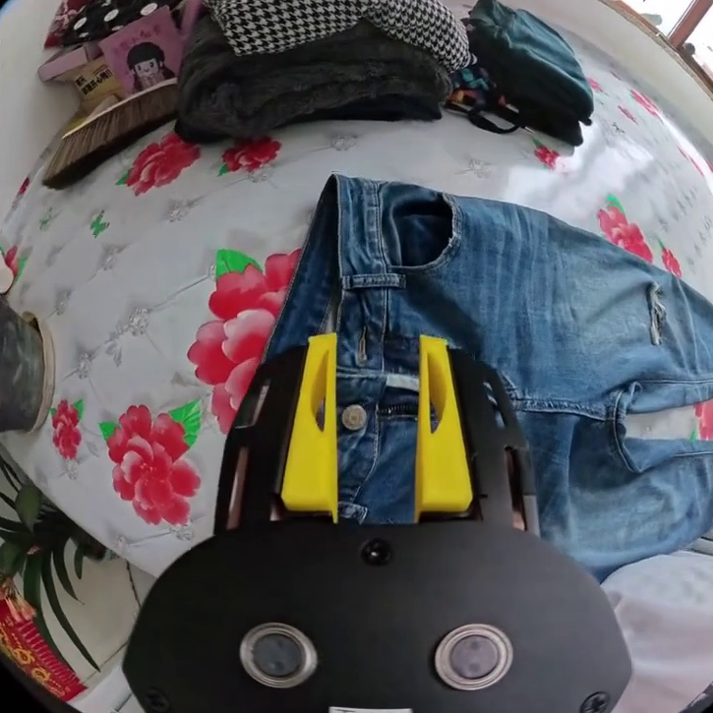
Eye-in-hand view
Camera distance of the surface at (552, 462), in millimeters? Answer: 236mm from the camera.
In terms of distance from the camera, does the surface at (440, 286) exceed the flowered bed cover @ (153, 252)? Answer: No
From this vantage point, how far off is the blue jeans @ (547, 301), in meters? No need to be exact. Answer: Looks like 0.27m.
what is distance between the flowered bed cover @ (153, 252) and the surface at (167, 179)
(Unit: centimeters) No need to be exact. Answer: Estimated: 13cm.
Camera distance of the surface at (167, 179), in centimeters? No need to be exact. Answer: Maybe 31cm.
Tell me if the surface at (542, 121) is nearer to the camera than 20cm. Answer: No
